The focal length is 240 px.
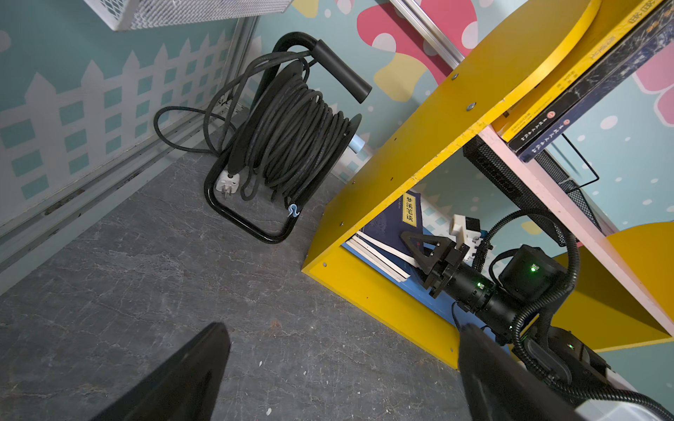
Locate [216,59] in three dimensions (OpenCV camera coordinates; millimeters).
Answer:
(-297, -326, 565)

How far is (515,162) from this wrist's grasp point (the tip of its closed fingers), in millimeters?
274

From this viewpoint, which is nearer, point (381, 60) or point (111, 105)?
point (111, 105)

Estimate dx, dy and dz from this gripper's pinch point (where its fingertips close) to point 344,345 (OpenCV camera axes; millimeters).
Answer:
(8, 212, 371)

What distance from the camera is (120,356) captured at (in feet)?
0.94

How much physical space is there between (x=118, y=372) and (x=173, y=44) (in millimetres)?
467

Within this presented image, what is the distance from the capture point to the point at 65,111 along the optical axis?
0.998ft

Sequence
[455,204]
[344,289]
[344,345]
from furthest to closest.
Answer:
[455,204] → [344,289] → [344,345]

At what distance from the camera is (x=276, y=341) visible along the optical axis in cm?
39.8

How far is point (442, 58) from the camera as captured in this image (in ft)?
1.72

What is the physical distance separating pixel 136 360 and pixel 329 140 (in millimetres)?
373

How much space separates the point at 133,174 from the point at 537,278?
0.64m

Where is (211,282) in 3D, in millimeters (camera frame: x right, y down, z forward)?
(-211, 120, 385)

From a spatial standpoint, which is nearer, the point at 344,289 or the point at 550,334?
the point at 550,334

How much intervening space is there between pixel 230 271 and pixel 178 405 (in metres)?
0.37

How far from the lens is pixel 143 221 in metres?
0.37

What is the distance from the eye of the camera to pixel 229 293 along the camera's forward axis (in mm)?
392

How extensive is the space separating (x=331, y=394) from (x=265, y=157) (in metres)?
0.39

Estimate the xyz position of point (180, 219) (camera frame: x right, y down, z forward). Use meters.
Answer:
(-0.277, 0.024, 0.407)

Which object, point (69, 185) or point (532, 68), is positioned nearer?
point (532, 68)

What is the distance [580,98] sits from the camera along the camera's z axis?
21.8cm

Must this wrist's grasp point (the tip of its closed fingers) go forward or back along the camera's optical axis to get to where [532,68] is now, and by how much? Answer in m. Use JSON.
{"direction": "forward", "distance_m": 0.124}

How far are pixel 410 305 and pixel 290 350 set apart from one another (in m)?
0.35

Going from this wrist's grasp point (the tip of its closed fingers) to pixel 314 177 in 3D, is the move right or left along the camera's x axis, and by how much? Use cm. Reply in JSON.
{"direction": "left", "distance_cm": 4.2}

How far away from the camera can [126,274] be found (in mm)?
328

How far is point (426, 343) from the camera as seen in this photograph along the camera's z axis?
0.59 m

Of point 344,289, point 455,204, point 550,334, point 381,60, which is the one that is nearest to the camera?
point 550,334
